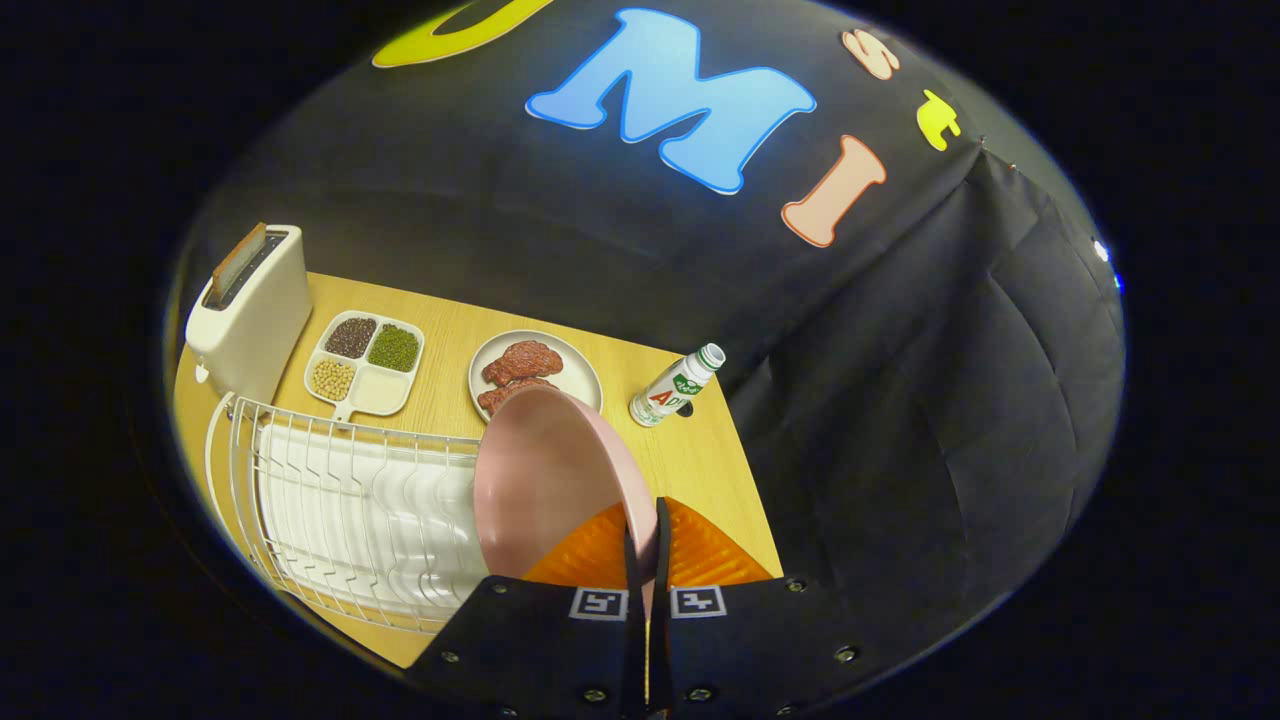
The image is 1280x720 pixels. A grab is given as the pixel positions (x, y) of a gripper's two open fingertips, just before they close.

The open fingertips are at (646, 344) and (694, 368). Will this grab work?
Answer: No

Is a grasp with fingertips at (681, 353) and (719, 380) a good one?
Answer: Yes

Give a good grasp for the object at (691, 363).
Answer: [[687, 347], [715, 381]]

